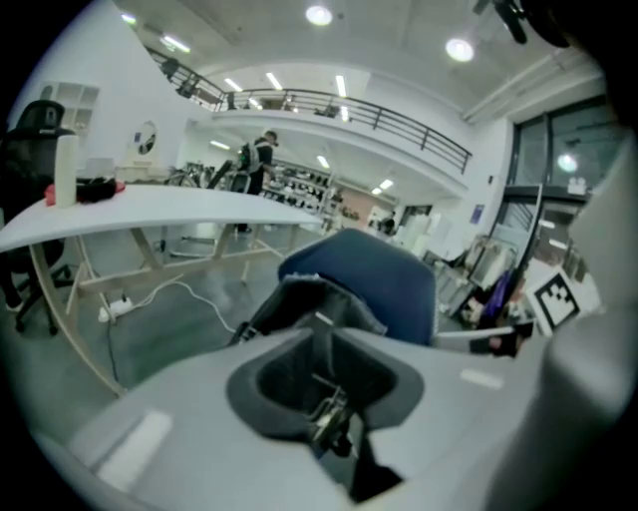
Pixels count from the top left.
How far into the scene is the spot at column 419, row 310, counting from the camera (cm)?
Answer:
28.8 cm
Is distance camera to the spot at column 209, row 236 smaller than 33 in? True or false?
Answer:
false
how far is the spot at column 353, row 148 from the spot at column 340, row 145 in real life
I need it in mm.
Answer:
356 mm
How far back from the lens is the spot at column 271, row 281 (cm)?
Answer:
143.4 cm
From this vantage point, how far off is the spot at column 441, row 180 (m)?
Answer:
2.769 m
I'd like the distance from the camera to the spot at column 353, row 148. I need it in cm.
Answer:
325.9 cm
